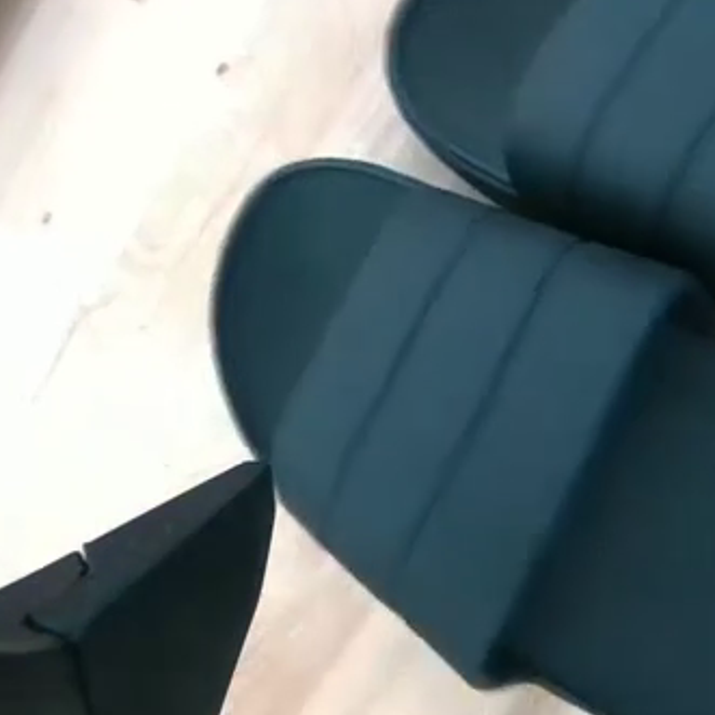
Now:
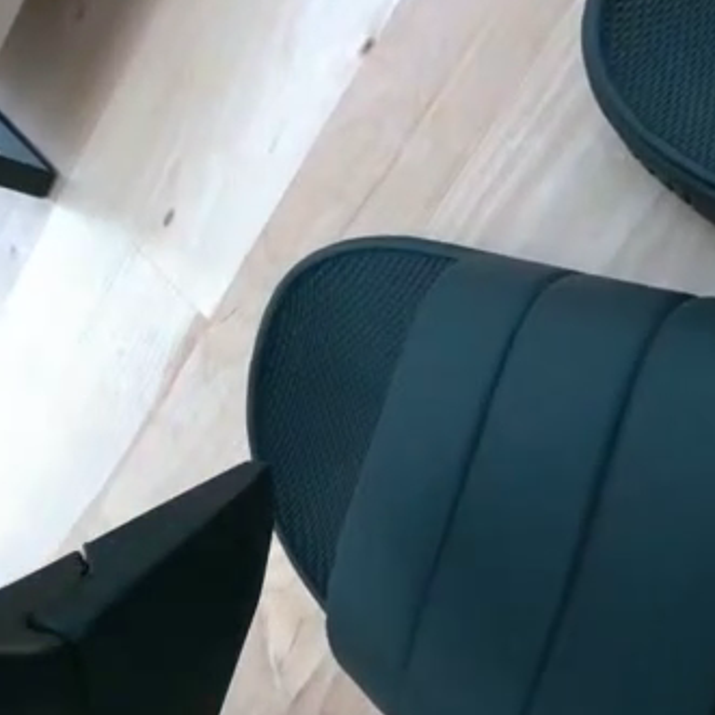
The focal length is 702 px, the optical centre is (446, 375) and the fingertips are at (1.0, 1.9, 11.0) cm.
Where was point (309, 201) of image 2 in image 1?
[179, 199]
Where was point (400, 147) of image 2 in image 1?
[252, 152]
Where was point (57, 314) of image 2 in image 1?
out of view
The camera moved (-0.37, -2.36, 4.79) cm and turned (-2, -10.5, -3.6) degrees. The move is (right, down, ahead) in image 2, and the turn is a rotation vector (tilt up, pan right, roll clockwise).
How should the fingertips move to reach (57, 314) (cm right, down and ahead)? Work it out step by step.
In image 1: out of view, so can't triangulate
Depth ≈ 25.5 cm
Right of the camera ≈ -14.3 cm
Down from the camera ≈ -2.3 cm
From the fingertips = (right, down, depth) - fingertips = (-14.3, -2.3, 25.5) - (1.0, 1.9, 11.0) = (-15.3, -4.2, 14.5) cm
Between the fingers? no
